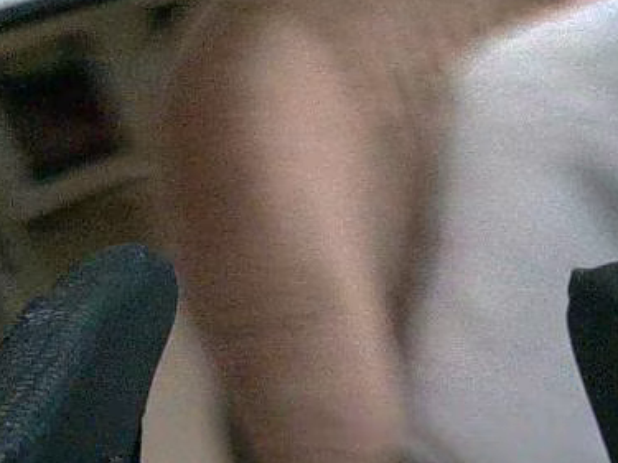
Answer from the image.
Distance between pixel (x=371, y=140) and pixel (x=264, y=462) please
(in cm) 28.2
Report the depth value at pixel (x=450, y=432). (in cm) 49.2
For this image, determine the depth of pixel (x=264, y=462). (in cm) 45.9
